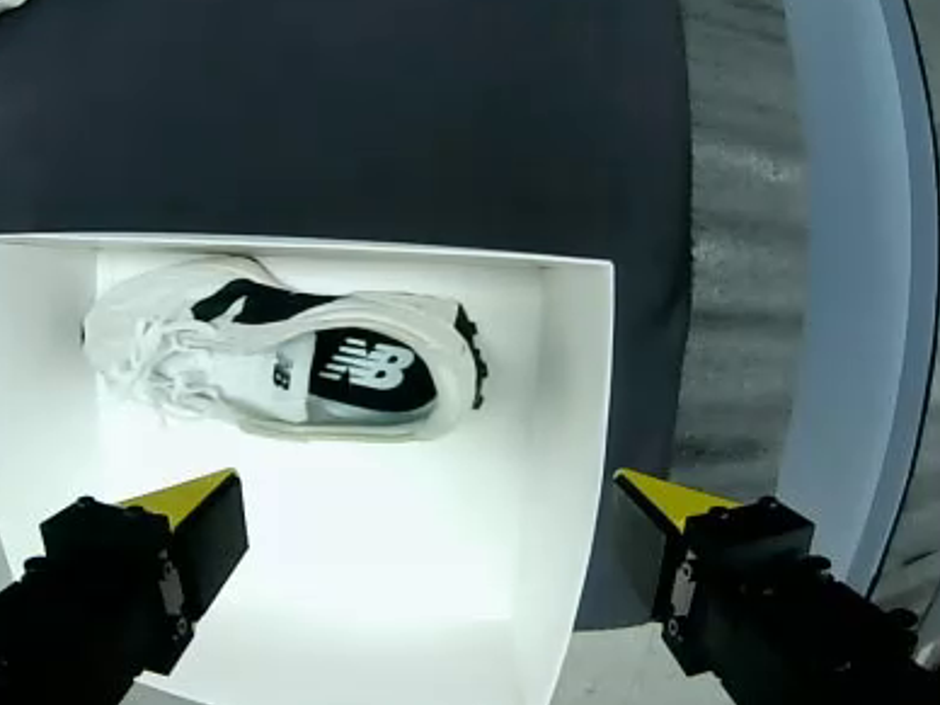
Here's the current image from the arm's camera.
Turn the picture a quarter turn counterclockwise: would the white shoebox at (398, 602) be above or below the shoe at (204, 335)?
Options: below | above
above
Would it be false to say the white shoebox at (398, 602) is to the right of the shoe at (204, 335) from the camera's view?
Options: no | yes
no
